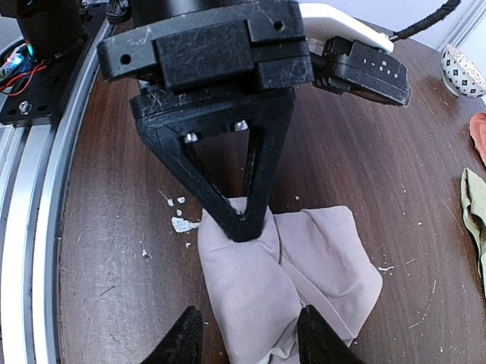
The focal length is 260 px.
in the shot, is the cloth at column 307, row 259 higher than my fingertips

Yes

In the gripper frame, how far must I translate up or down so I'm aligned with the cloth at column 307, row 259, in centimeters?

Down by 2.6 centimeters

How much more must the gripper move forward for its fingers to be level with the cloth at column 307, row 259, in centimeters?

~6.6 centimeters

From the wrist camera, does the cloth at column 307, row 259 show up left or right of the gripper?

Right

